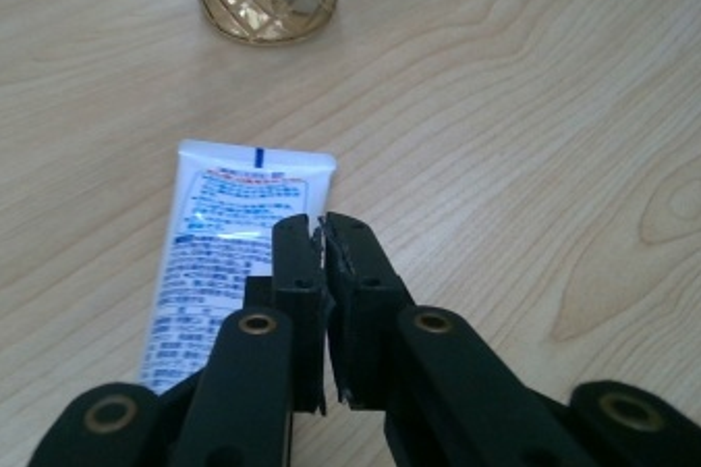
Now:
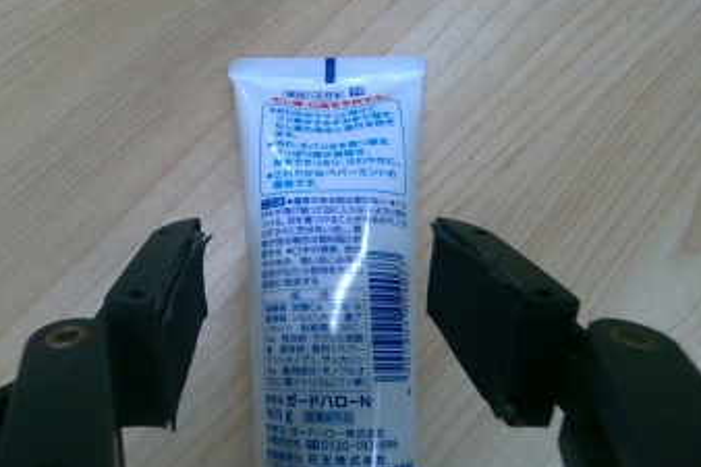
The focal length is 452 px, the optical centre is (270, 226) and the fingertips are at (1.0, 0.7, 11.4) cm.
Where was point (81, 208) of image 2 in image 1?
[28, 240]
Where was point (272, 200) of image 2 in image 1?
[183, 237]
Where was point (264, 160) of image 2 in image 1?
[185, 209]
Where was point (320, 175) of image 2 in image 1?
[228, 223]
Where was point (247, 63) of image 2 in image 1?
[194, 144]
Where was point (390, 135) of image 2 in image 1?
[294, 203]
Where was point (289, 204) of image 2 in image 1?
[196, 240]
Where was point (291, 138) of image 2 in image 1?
[213, 196]
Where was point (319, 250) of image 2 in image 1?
[211, 276]
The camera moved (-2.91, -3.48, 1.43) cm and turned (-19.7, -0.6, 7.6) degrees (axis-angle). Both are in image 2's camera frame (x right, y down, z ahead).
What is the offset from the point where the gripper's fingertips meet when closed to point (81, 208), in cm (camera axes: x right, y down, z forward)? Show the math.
Match in image 1: (28, 240)
Lens distortion: small
With the camera's turn undone = (28, 240) rotated by (19.7, 0.6, -7.6) degrees = (19, 114)
Shift in y = 114 - 208 = -94 px
Pixels from centre = 114 - 226 = -112 px
Depth = (focal length · move down - pixels from centre · move ahead) / shift = (452 · (-3.48) - (-112) · 1.43) / (-94) = (-1572.96 - (-160.16)) / (-94) = -1412.8 / (-94) = 15.0 cm
Right of the camera = (x - centre x) · depth / focal length = (81 - 270) · 15.0 / 452 = -6.3 cm
Down from the camera = (y - centre y) · depth / focal length = (208 - 226) · 15.0 / 452 = -0.6 cm
From the fingertips = (right, down, depth) - fingertips = (-6.3, -0.6, 15.0) - (1.0, 0.7, 11.4) = (-7.3, -1.3, 3.6) cm
If I closed now, would that point be between the fingertips? no
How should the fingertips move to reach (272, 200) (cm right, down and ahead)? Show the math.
Match in image 1: (183, 237)
Lens distortion: small
With the camera's turn undone = (183, 237) rotated by (19.7, 0.6, -7.6) degrees = (175, 89)
Shift in y = 89 - 200 = -111 px
Pixels from centre = 89 - 226 = -137 px
Depth = (focal length · move down - pixels from centre · move ahead) / shift = (452 · (-3.48) - (-137) · 1.43) / (-111) = (-1572.96 - (-195.91)) / (-111) = -1377.05 / (-111) = 12.4 cm
Right of the camera = (x - centre x) · depth / focal length = (272 - 270) · 12.4 / 452 = 0.1 cm
Down from the camera = (y - centre y) · depth / focal length = (200 - 226) · 12.4 / 452 = -0.7 cm
From the fingertips = (right, down, depth) - fingertips = (0.1, -0.7, 12.4) - (1.0, 0.7, 11.4) = (-0.9, -1.4, 1.0) cm
If I closed now, would that point be between the fingertips? maybe
